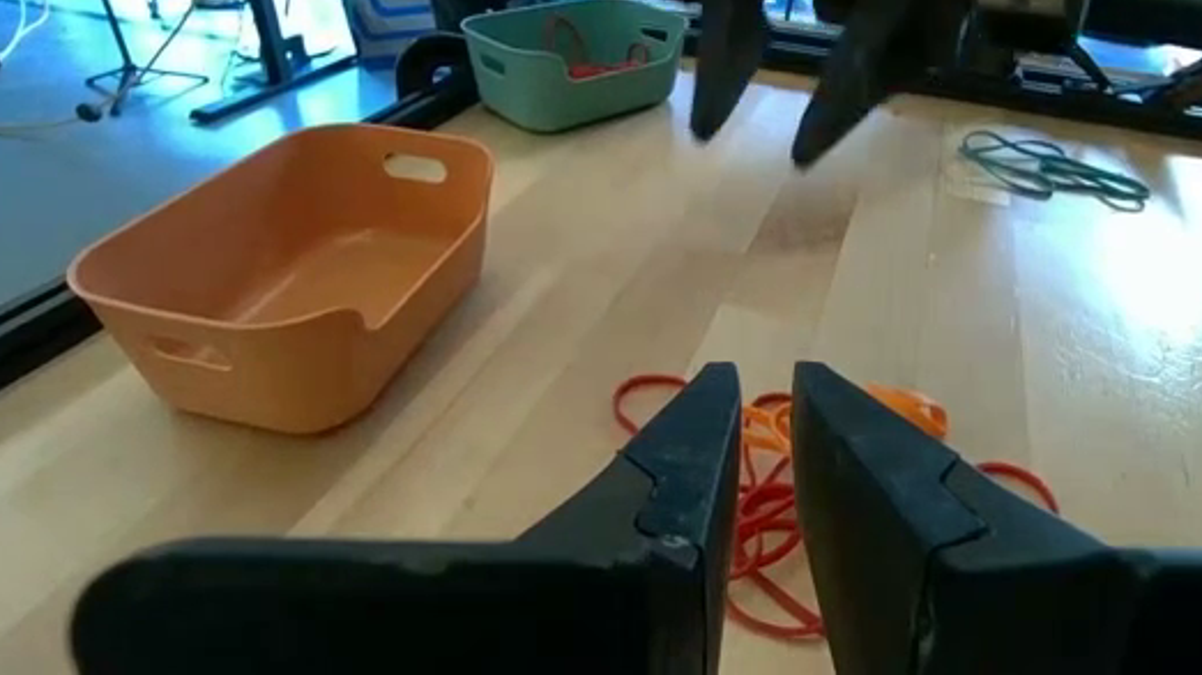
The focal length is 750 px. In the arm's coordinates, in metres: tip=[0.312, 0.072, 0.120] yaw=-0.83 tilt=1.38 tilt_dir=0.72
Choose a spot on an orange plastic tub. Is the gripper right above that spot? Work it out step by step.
Orange plastic tub: at (272, 291)
Going straight down, the gripper lands: below the image
Gap right in the image ≈ -0.192 m
Gap up in the image ≈ 0.197 m
Image right, in the arm's axes = (cos(yaw), sin(yaw)) = (cos(-0.83), sin(-0.83)) = (0.675, -0.738)
Image up, in the arm's axes = (-sin(yaw), cos(yaw)) = (0.738, 0.675)
Move = gap right * image right + gap up * image up = -0.192 * (0.675, -0.738) + 0.197 * (0.738, 0.675) = (0.016, 0.275) m
Goal = tip + move = (0.312, 0.072) + (0.016, 0.275) = (0.328, 0.347) m
Distance to move = sqrt(0.016^2 + 0.275^2) = 0.275 m
Lined up (within 0.02 m)? 0.275 >= 0.02, so no
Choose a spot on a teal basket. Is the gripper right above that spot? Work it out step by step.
Teal basket: at (537, 72)
Going straight down, the gripper lands: below the image
Gap right in the image ≈ -0.105 m
Gap up in the image ≈ 0.396 m
Image right, in the arm's axes = (cos(yaw), sin(yaw)) = (cos(-0.83), sin(-0.83)) = (0.675, -0.738)
Image up, in the arm's axes = (-sin(yaw), cos(yaw)) = (0.738, 0.675)
Move = gap right * image right + gap up * image up = -0.105 * (0.675, -0.738) + 0.396 * (0.738, 0.675) = (0.221, 0.345) m
Goal = tip + move = (0.312, 0.072) + (0.221, 0.345) = (0.533, 0.417) m
Distance to move = sqrt(0.221^2 + 0.345^2) = 0.410 m
Lined up (within 0.02 m)? 0.410 >= 0.02, so no
